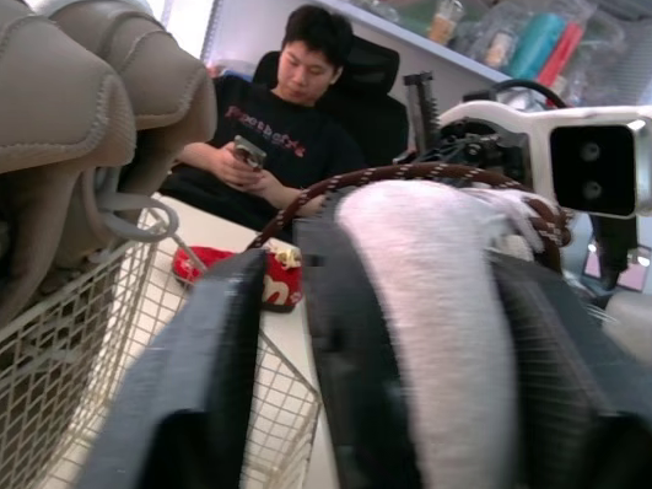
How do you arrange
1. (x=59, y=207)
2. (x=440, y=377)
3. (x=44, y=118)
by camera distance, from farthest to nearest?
(x=59, y=207) → (x=44, y=118) → (x=440, y=377)

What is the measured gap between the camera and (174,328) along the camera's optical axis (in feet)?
0.226

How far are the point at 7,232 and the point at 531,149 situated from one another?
21.9cm

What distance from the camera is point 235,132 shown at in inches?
48.30

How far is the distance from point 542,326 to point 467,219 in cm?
2.4

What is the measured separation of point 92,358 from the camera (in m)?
0.289

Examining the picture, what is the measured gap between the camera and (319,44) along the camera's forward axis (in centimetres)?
118.2

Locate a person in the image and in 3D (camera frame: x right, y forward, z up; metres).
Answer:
[284,116], at (-0.111, 1.277, 0.342)

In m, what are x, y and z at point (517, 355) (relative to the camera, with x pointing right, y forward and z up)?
(0.027, 0.068, -0.015)

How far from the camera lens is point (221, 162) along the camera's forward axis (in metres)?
1.075

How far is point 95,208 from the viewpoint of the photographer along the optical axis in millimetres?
196

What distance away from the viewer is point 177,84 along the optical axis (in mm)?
185

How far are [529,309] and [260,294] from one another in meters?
0.041

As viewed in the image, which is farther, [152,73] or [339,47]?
[339,47]

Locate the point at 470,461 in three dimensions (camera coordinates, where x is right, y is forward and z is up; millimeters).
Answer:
(18, 62, -27)

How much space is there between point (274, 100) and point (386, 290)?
51.05 inches

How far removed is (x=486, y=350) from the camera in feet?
0.215

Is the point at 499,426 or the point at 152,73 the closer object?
the point at 499,426
